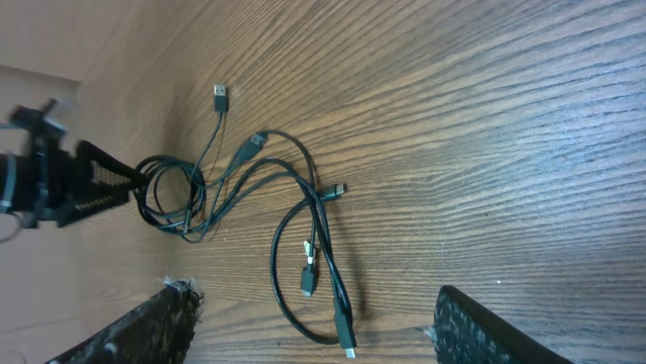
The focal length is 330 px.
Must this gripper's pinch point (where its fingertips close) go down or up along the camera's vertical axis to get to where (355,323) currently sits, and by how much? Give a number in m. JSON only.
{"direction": "down", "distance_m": 0.077}

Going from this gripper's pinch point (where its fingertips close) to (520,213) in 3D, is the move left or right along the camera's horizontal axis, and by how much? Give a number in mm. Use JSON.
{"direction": "right", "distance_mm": 112}

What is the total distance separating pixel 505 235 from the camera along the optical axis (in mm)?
187

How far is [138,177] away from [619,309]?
0.432 m

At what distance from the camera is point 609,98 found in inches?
6.20

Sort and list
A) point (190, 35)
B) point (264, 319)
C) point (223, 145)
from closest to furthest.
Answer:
point (264, 319) → point (223, 145) → point (190, 35)

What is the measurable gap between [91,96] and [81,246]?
1.262ft

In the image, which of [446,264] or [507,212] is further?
[446,264]

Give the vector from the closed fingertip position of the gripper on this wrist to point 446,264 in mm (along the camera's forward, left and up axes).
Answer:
(115, -81, -19)

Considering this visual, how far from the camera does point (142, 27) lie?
0.576 meters

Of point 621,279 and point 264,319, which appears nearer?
point 621,279

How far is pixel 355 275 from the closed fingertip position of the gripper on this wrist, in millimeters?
170

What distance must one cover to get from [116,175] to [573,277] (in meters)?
0.415

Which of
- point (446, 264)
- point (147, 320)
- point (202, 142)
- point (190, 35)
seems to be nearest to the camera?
point (147, 320)

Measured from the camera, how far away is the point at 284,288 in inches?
12.38

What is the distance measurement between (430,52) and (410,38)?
20 millimetres

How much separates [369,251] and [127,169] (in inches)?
11.71

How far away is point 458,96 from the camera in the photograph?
0.206 m

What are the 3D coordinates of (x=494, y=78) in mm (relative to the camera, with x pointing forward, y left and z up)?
(192, -103, 60)

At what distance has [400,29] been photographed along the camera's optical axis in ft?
0.768

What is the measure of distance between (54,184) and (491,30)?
387mm

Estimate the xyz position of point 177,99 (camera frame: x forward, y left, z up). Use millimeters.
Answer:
(477, 209, 118)

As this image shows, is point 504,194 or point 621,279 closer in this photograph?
point 621,279

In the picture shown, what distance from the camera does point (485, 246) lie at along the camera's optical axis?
0.195m

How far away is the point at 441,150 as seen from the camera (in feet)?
0.699

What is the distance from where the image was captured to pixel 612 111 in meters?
0.157

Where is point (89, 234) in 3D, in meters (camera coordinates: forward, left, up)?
(0.795, 0.565, -0.131)
